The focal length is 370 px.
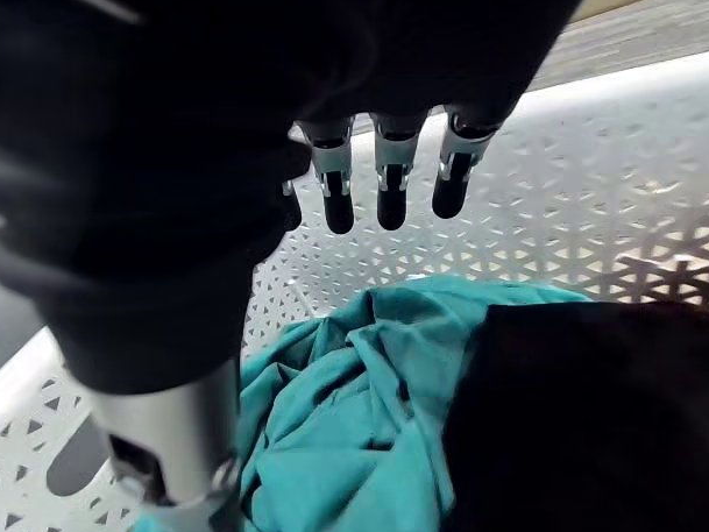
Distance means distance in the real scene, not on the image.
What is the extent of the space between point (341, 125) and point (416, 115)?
0.03 metres

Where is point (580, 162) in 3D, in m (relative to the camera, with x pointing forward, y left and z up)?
(0.184, -0.108, 0.050)

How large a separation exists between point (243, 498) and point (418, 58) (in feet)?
0.59

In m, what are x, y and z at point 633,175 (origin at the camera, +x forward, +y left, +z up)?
(0.180, -0.131, 0.042)

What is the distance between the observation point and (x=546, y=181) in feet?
0.64

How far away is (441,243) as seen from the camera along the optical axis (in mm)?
252

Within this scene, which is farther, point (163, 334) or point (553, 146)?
point (553, 146)

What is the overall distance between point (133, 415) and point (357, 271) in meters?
0.24

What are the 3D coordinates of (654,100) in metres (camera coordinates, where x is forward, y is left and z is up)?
(0.158, -0.123, 0.068)

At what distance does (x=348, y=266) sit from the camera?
299mm

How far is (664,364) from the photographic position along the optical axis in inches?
5.70

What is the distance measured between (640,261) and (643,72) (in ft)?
0.32

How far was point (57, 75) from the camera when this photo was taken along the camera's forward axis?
40 millimetres

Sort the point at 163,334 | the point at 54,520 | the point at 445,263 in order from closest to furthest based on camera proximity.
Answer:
the point at 163,334
the point at 54,520
the point at 445,263

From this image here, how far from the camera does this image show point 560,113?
173 mm

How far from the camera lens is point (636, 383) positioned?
0.14m

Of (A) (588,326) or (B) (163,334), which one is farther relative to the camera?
(A) (588,326)

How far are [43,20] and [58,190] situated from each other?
18 mm

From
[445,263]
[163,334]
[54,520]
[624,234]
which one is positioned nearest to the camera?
[163,334]

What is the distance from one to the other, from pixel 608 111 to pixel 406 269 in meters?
0.15

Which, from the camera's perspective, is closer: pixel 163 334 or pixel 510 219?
pixel 163 334

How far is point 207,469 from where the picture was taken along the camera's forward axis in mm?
77

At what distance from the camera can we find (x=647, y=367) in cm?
14.6
